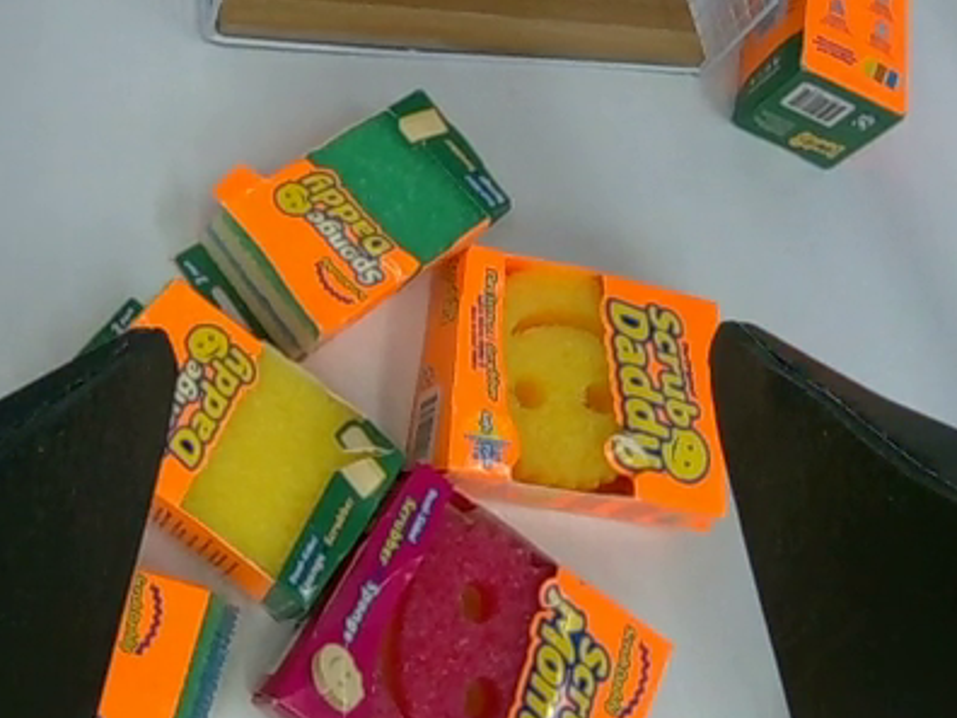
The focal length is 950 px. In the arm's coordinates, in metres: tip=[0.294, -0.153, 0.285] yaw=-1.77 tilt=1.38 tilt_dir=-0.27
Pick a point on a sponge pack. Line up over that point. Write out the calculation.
Sponge pack: at (460, 673)
Spot straight below the gripper: (219, 568)
Offset right in the image ≈ 0.091 m
Offset up in the image ≈ -0.034 m
Image right, in the arm's axes = (cos(yaw), sin(yaw)) = (cos(-1.77), sin(-1.77)) = (-0.198, -0.980)
Image up, in the arm's axes = (-sin(yaw), cos(yaw)) = (0.980, -0.198)
Move = offset right × image right + offset up × image up = 0.091 × (-0.198, -0.980) + (-0.034) × (0.980, -0.198) = (-0.051, -0.082) m
New position = tip + move = (0.294, -0.153) + (-0.051, -0.082) = (0.243, -0.235) m
Length of the move = √((-0.051)² + (-0.082)²) = 0.097 m
Lined up to begin with (within 0.02 m)? 0.097 ≥ 0.02, so no
